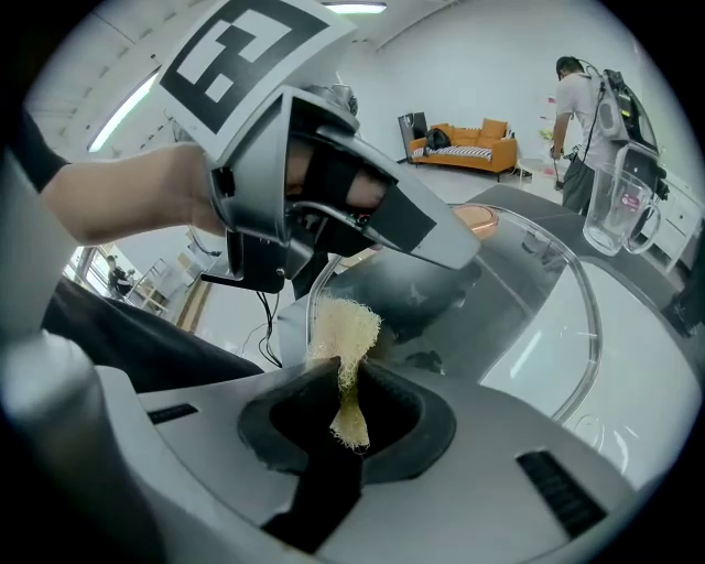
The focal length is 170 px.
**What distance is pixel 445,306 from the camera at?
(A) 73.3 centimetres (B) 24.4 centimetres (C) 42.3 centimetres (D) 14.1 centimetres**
(D) 14.1 centimetres

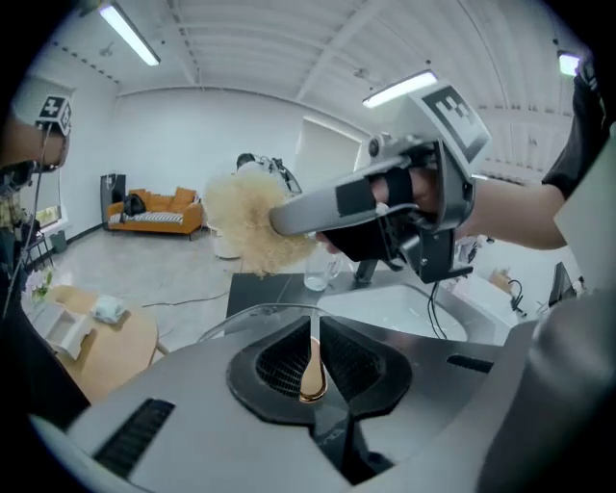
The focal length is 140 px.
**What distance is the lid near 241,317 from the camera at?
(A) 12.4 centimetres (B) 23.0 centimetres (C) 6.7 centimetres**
(B) 23.0 centimetres

